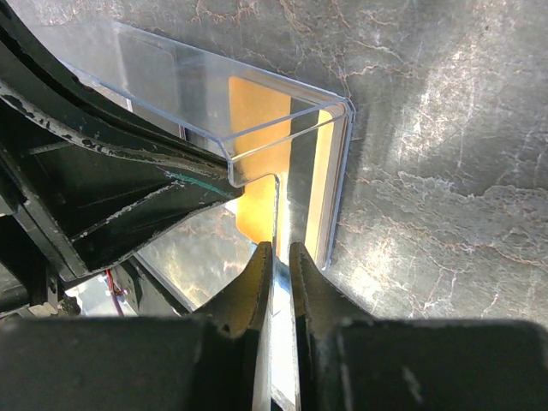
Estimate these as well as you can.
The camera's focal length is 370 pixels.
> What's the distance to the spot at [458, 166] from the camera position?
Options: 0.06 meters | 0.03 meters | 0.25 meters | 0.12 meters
0.12 meters
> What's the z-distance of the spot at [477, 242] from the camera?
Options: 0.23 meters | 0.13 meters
0.13 meters
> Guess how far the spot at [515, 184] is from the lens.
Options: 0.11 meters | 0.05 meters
0.11 meters
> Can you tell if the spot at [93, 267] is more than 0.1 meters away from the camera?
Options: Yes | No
Yes
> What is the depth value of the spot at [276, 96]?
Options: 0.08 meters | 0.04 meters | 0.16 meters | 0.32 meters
0.16 meters
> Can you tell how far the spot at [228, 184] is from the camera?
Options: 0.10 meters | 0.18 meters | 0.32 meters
0.18 meters
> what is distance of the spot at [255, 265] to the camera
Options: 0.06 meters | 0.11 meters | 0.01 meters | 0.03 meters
0.11 meters
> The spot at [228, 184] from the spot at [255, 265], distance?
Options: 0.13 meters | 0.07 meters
0.07 meters
